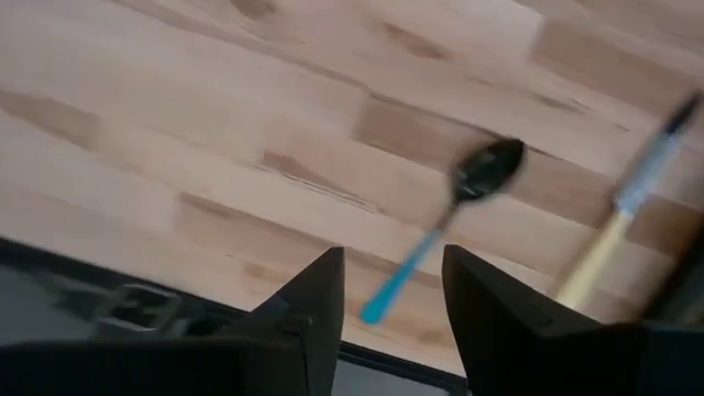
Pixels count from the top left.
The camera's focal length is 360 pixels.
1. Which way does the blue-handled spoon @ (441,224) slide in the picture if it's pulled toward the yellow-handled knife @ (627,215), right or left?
right
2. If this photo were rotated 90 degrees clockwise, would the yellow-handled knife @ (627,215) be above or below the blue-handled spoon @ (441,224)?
below
